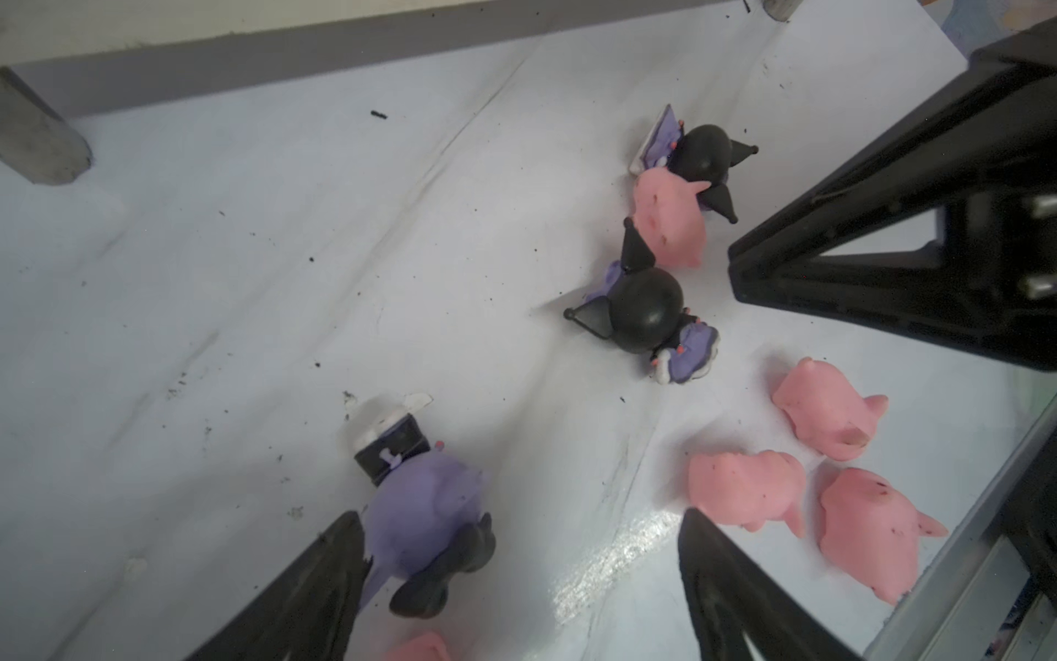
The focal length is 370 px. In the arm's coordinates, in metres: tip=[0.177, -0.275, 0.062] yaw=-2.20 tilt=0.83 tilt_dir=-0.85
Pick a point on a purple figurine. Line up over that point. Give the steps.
Purple figurine: at (427, 529)
Where the gripper would land: (486, 510)
Offset right in the image ≈ -0.022 m
Offset up in the image ≈ 0.000 m
Image right, in the arm's axes = (cos(yaw), sin(yaw)) = (cos(-2.20), sin(-2.20)) = (-0.589, -0.808)
Image up, in the arm's axes = (-sin(yaw), cos(yaw)) = (0.808, -0.589)
Move = offset right × image right + offset up × image up = -0.022 × (-0.589, -0.808) + 0.000 × (0.808, -0.589) = (0.013, 0.018) m
New position = tip + move = (0.177, -0.275) + (0.013, 0.018) = (0.190, -0.257) m
Distance to move = √(0.013² + 0.018²) = 0.022 m
Lined up already (within 0.02 m)? 0.022 ≥ 0.02, so no
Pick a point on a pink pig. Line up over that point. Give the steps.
Pink pig: at (875, 524)
Where the gripper would land: (486, 510)
Offset right in the image ≈ 0.161 m
Offset up in the image ≈ -0.008 m
Image right, in the arm's axes = (cos(yaw), sin(yaw)) = (cos(-2.20), sin(-2.20)) = (-0.589, -0.808)
Image up, in the arm's axes = (-sin(yaw), cos(yaw)) = (0.808, -0.589)
Move = offset right × image right + offset up × image up = 0.161 × (-0.589, -0.808) + (-0.008) × (0.808, -0.589) = (-0.101, -0.125) m
New position = tip + move = (0.177, -0.275) + (-0.101, -0.125) = (0.076, -0.400) m
Distance to move = √((-0.101)² + (-0.125)²) = 0.161 m
Lined up already (within 0.02 m)? 0.161 ≥ 0.02, so no
